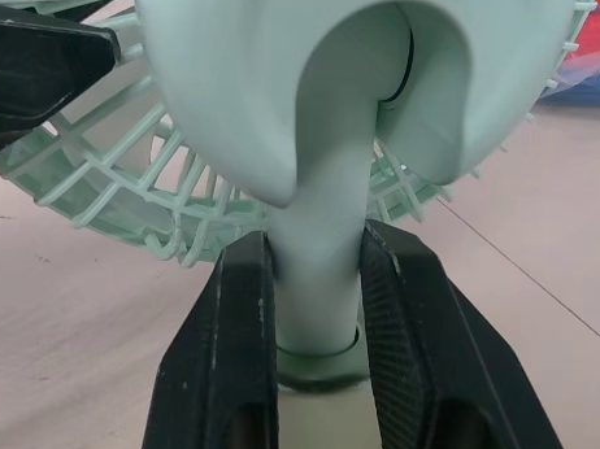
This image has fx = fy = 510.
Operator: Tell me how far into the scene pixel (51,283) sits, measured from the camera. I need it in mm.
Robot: Roughly 268 mm.
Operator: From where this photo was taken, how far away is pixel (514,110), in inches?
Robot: Roughly 2.5 in.
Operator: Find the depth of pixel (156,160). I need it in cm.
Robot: Roughly 9.7 cm.
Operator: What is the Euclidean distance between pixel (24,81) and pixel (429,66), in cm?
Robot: Roughly 5.7 cm.
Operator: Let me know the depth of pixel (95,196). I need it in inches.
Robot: Roughly 3.9 in.
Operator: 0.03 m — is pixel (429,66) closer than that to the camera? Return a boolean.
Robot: False
